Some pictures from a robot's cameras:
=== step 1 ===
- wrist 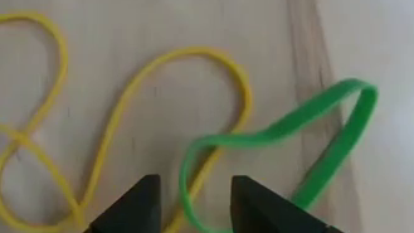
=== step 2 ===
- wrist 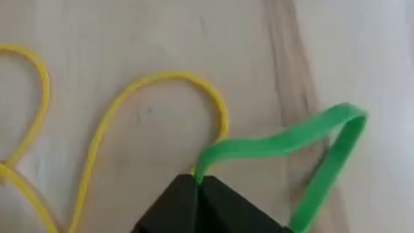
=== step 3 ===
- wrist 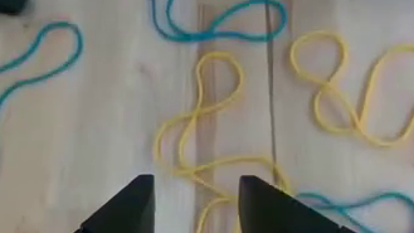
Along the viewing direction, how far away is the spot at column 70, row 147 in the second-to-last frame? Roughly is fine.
Approximately 12 centimetres
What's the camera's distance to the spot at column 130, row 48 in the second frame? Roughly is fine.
Approximately 13 centimetres
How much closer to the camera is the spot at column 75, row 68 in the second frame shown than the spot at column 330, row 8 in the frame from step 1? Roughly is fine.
2 centimetres
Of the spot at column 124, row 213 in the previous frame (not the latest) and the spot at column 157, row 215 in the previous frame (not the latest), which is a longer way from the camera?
The spot at column 124, row 213 in the previous frame (not the latest)
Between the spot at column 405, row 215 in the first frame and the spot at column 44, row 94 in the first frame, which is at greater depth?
The spot at column 405, row 215 in the first frame
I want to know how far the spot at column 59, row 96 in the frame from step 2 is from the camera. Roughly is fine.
Approximately 12 centimetres
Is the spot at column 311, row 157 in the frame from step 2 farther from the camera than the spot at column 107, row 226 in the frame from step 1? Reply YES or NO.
YES
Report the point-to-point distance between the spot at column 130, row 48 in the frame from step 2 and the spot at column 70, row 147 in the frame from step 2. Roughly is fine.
Approximately 4 centimetres
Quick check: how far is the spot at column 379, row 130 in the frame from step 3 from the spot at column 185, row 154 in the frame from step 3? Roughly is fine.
Approximately 11 centimetres
